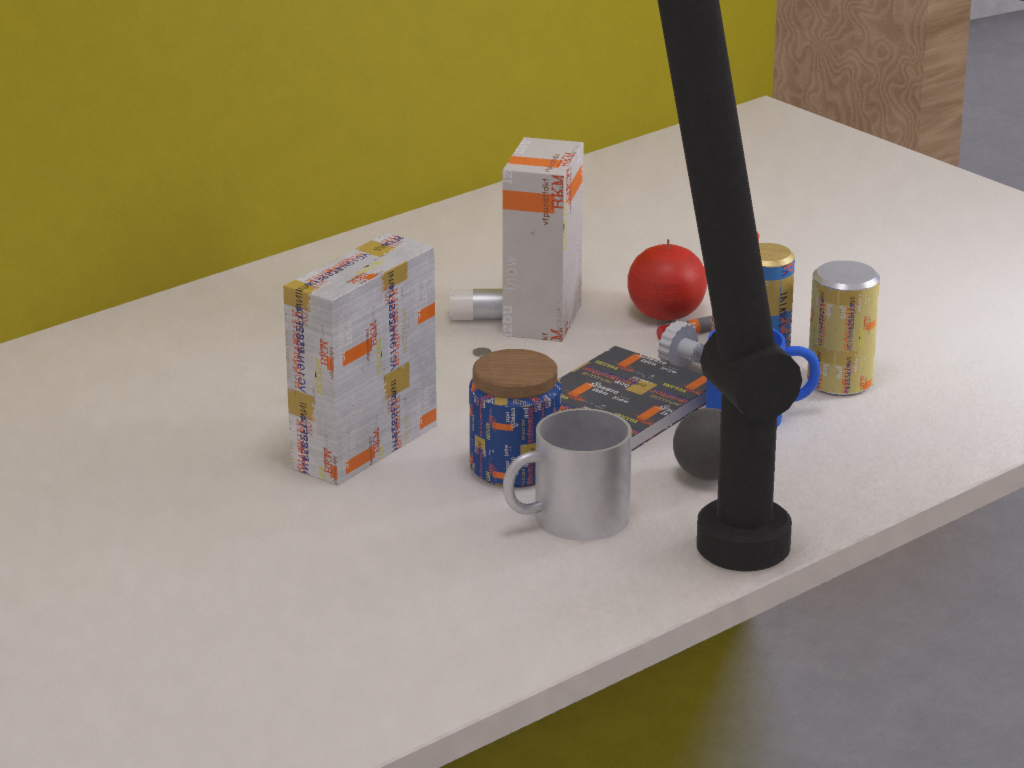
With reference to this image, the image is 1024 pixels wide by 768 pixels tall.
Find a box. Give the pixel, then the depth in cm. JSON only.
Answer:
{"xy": [360, 357], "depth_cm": 251.0}

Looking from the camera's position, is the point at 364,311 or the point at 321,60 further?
the point at 321,60

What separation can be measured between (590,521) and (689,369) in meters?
0.366

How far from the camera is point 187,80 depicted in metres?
2.853

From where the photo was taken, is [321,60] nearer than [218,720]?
No

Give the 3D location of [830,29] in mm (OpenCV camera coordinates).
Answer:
(546, -608, 4663)

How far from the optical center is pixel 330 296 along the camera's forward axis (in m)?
2.458

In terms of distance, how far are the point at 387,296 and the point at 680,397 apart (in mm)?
329

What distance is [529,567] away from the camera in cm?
240.1

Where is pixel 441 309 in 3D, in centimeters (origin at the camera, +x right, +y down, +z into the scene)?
(-7.5, -7.9, 288.5)

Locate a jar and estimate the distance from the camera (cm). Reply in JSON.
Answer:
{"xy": [509, 411], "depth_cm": 249.1}

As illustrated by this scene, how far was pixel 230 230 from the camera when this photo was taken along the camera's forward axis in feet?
9.714

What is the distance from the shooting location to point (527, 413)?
249.3 cm

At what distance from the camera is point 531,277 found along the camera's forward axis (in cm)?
278.8

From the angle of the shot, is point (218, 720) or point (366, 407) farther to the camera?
point (366, 407)

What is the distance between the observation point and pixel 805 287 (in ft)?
9.629

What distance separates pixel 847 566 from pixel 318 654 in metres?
0.500

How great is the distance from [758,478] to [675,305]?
482 millimetres

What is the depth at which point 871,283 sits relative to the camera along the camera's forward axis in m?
2.654
